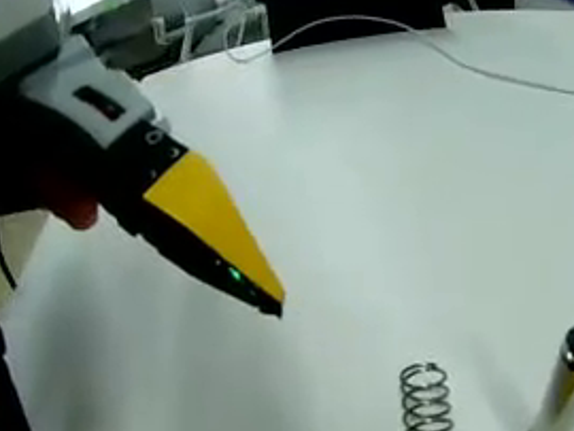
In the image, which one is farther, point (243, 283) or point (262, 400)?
point (262, 400)

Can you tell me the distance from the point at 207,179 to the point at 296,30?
479 mm

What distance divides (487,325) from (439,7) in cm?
50.2

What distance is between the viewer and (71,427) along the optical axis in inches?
6.45

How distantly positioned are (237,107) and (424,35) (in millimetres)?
263

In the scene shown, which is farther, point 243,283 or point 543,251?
point 543,251

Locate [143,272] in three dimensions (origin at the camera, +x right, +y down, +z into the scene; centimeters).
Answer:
(-8.0, 2.8, 23.5)

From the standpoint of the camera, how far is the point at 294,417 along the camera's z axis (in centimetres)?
14.3

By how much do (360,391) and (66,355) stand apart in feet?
0.49

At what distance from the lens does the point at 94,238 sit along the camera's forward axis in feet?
0.93

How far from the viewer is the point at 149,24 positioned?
12.729 ft

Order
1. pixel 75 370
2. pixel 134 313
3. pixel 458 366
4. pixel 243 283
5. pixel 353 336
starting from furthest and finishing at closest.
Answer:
pixel 134 313
pixel 75 370
pixel 353 336
pixel 458 366
pixel 243 283

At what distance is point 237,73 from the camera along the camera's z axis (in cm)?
51.5

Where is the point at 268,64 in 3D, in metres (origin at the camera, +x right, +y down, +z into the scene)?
(-0.031, -0.178, 0.515)

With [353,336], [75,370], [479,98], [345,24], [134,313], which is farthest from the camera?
[345,24]

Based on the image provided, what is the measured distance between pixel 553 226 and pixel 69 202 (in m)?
0.21

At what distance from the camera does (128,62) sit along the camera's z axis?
13.401ft

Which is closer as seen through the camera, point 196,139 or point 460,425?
point 460,425

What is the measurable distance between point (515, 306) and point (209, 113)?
0.33 meters

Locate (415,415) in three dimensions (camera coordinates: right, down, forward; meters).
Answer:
(0.039, 0.065, 0.130)

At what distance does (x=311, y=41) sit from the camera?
550 mm

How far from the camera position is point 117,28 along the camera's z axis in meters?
3.87

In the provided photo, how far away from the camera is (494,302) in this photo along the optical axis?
0.16 m
